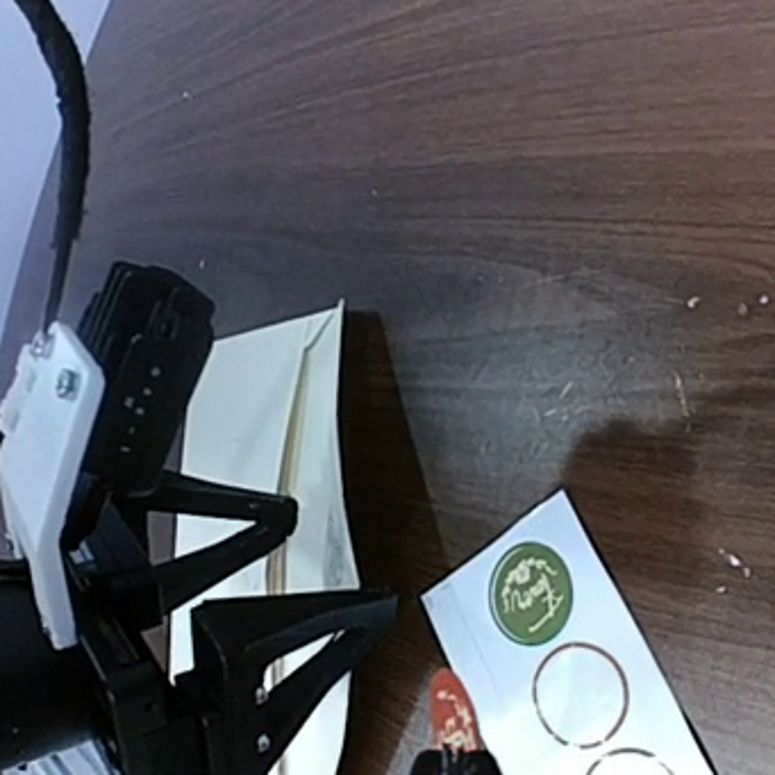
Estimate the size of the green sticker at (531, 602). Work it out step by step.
Real span ≈ 3.2 cm
Opposite edges: (531, 544), (531, 644)
Span in pixels = 644 - 544 = 100 px
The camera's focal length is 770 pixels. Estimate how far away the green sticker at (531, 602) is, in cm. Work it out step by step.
Distance = focal length * real span / span in pixels = 770 * 3.2 / 100 = 24.6 cm
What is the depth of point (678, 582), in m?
0.203
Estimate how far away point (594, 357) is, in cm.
23.7
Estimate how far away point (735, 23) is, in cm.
22.4
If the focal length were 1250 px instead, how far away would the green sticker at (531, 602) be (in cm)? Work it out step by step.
Distance = focal length * real span / span in pixels = 1250 * 3.2 / 100 = 40.0 cm
